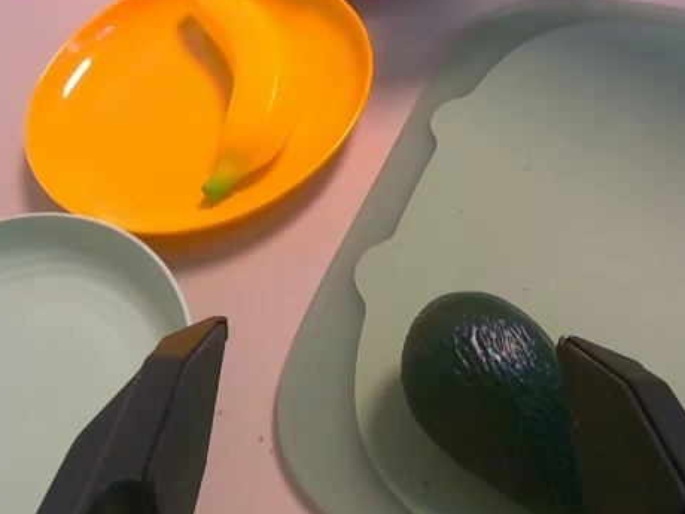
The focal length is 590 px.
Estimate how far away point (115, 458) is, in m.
0.081
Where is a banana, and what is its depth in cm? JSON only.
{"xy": [256, 127], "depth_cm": 32.9}
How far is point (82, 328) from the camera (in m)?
0.312
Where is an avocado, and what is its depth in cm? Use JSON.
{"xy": [527, 441], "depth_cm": 19.8}
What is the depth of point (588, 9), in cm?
34.4
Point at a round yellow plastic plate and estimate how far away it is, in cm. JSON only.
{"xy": [130, 99], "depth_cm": 37.6}
